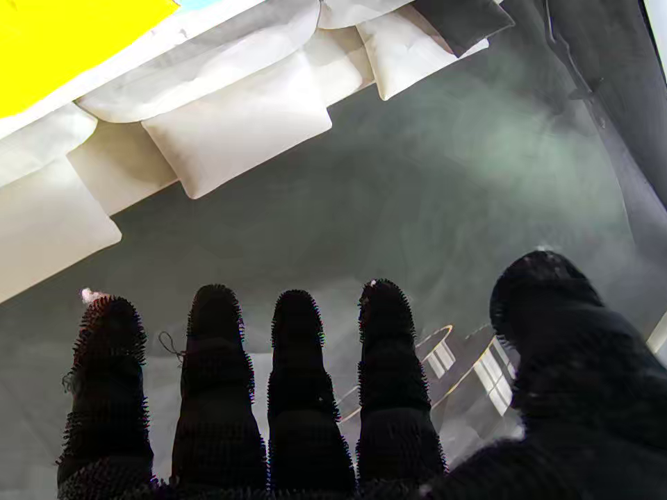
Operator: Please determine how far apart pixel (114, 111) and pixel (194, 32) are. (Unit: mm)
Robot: They're about 235 mm apart.
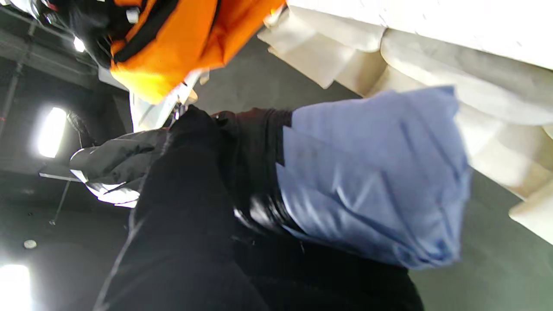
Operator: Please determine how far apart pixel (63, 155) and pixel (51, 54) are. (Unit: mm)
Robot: They're about 1220 mm apart.
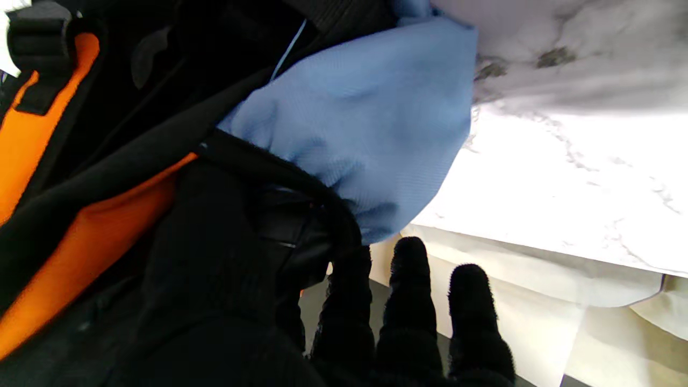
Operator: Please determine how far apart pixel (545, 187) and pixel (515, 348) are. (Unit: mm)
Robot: They're about 403 mm apart.
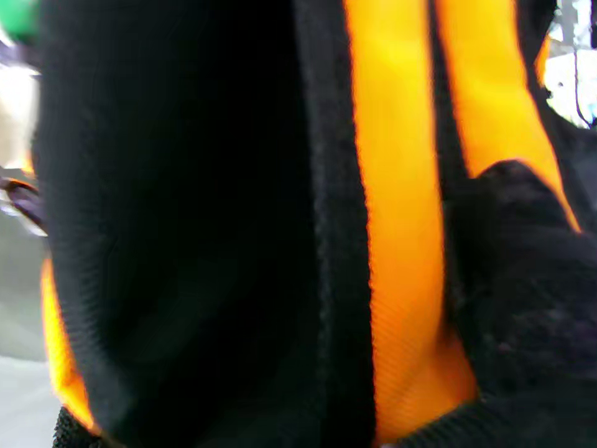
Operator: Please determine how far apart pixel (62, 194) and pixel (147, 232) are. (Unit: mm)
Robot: They're about 18 mm apart.
